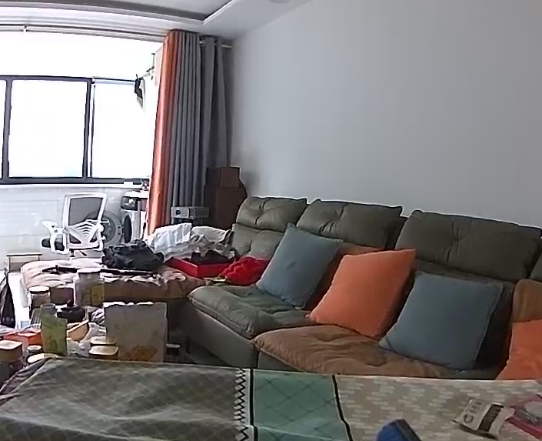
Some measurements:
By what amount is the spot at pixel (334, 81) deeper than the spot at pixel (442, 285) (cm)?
122 centimeters
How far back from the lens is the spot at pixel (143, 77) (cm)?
472 centimeters
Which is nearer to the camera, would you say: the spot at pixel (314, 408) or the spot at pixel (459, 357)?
the spot at pixel (314, 408)
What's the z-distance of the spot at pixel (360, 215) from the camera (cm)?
226 centimeters
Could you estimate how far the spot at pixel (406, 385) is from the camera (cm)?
44 centimeters
